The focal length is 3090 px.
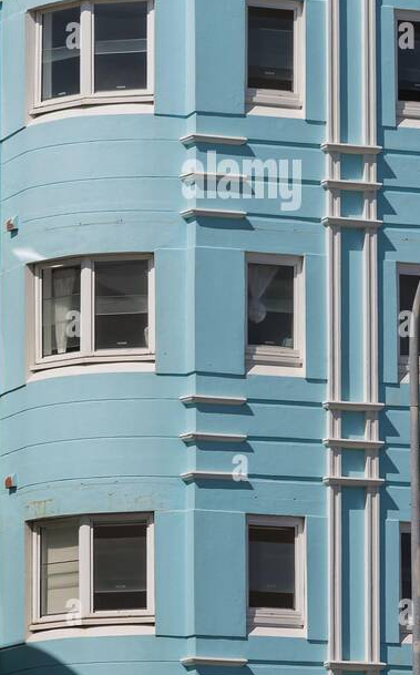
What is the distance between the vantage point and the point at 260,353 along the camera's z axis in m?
44.7

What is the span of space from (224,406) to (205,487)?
48.2 inches

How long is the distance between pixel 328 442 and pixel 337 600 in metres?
2.27

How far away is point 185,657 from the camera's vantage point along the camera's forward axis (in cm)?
4321

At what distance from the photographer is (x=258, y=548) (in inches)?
1741

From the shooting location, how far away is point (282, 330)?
1770 inches

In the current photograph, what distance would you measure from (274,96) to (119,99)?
230 cm

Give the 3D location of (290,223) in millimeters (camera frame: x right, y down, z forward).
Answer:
(1179, -1663, 44960)

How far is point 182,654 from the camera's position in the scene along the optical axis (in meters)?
43.3

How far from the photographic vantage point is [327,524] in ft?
146

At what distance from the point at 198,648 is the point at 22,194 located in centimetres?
734

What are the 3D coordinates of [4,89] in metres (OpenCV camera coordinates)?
(-3.09, -3.74, 46.40)

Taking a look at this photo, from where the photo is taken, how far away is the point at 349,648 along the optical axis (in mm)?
44095

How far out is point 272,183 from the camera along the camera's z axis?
44880 millimetres

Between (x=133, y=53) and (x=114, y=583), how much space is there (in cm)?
775

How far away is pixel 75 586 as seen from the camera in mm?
44011

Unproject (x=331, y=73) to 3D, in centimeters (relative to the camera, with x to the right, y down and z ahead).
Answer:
(180, -389, 4544)

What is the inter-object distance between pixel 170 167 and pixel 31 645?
7.13 metres
